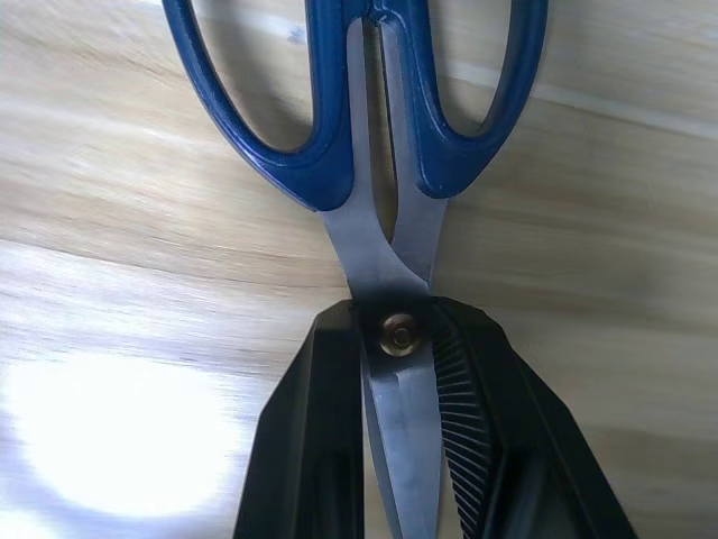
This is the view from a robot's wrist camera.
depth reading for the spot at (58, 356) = 10.9 cm
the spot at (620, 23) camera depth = 10.5 cm
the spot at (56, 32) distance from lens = 9.4 cm
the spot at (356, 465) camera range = 6.1 cm
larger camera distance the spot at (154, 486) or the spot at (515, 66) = the spot at (154, 486)
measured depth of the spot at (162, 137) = 10.1 cm
